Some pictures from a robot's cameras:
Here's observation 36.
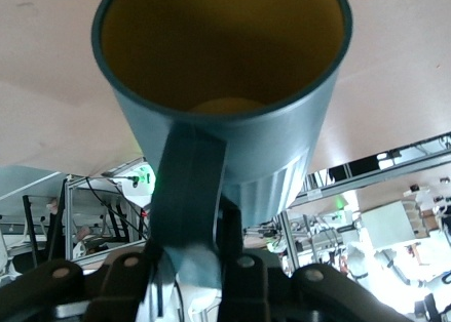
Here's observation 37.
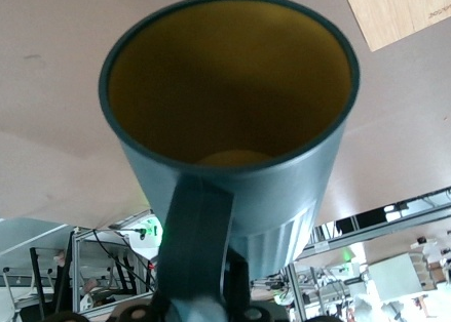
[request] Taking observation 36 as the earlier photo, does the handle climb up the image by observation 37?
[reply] no
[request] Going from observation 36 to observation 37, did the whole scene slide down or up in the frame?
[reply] down
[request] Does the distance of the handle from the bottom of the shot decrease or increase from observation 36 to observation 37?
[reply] decrease
